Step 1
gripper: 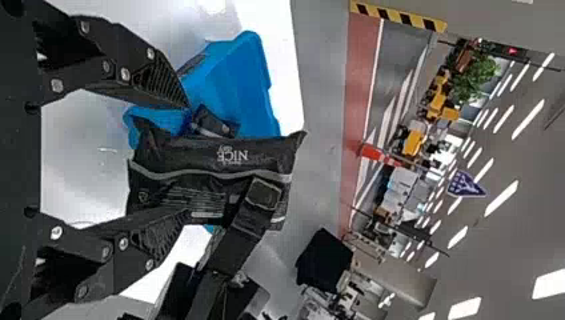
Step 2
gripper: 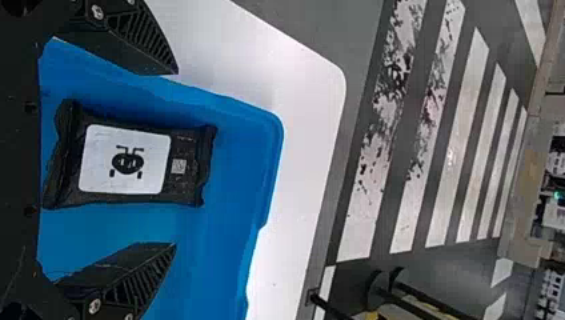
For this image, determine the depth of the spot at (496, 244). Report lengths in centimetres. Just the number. 505
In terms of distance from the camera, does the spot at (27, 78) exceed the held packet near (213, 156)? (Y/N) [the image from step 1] N
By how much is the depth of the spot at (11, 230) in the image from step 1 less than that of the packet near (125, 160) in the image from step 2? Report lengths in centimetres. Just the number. 16
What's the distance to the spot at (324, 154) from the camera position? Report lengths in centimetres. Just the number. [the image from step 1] 363
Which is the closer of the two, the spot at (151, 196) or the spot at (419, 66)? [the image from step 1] spot at (151, 196)
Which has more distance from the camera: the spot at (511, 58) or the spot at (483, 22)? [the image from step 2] spot at (511, 58)
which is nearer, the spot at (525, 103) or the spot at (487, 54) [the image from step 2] spot at (487, 54)
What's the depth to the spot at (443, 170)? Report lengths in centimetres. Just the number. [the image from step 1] 904
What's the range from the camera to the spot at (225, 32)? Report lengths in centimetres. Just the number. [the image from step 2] 33
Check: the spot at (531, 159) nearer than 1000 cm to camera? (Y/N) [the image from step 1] Y
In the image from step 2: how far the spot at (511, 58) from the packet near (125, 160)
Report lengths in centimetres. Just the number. 491
